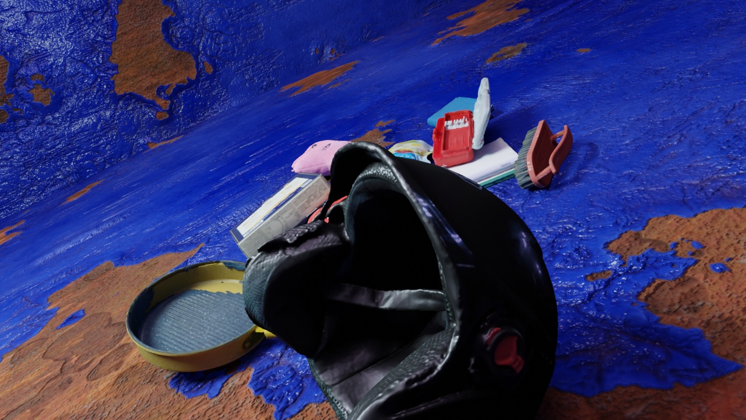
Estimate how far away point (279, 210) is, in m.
0.930
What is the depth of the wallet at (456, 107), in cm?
118.1
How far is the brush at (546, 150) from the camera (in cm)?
81.7
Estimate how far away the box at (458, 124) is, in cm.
101.1
